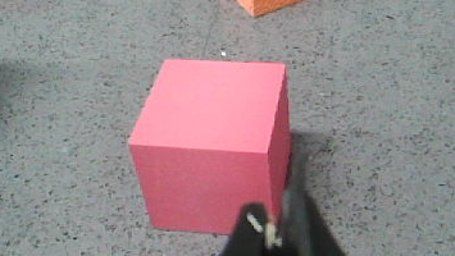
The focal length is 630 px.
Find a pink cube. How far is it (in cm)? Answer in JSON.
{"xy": [210, 142], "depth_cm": 27.0}
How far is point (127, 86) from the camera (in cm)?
39.7
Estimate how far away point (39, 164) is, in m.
0.35
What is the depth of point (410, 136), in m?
0.35
